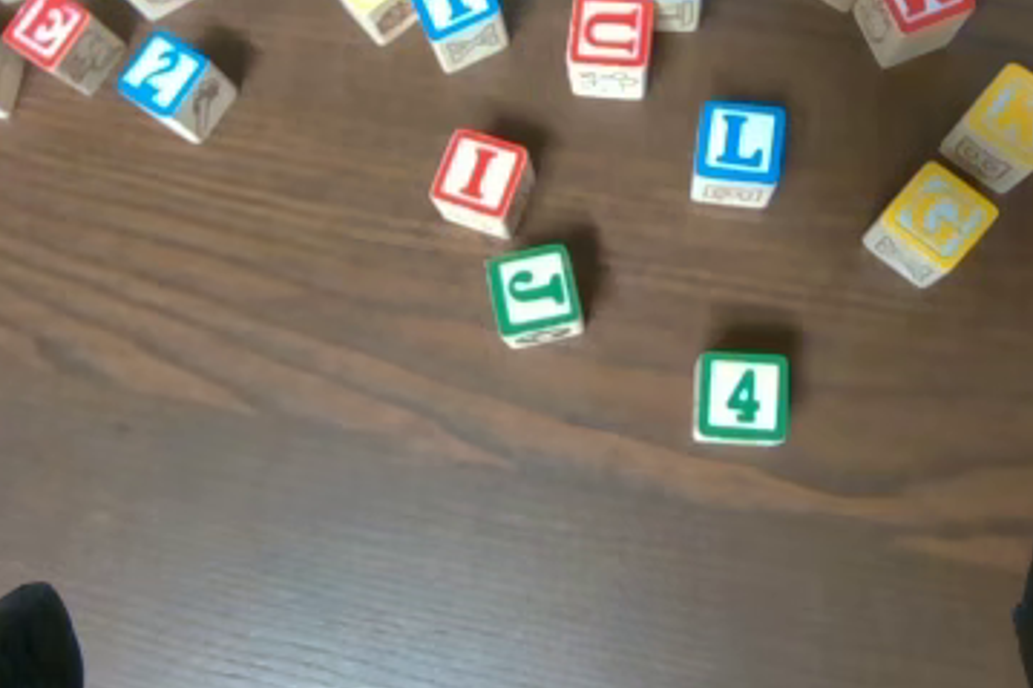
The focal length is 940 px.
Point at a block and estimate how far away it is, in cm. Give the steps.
Location: (939, 214)
Edge pixels: (897, 268), (965, 183)
Span in the image = √((965 − 897)² + (268 − 183)²) = 109 px
Physical span ≈ 3.8 cm
Depth = focal length × physical span / span in the image = 940 × 3.8 / 109 = 32.8 cm
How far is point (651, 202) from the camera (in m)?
0.371
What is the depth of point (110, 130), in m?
0.407
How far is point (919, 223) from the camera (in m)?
0.328
